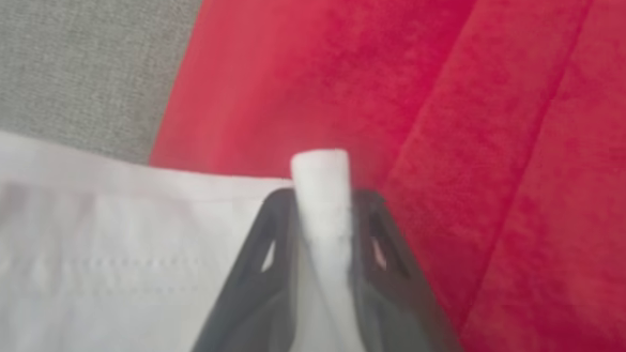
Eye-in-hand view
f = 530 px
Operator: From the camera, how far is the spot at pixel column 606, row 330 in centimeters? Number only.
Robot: 9.4
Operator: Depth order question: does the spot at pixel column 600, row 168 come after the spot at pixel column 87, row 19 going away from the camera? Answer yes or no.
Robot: No.
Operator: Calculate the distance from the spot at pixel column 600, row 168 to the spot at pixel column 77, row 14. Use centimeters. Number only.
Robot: 15.3
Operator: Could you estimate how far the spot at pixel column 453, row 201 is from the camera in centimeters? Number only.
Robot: 10.5
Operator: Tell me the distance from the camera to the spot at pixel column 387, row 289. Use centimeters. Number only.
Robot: 7.6
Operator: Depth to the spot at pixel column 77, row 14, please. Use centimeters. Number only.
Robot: 16.3
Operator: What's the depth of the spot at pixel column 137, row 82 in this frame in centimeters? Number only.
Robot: 15.3
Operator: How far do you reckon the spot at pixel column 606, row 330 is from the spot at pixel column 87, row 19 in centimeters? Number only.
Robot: 16.0
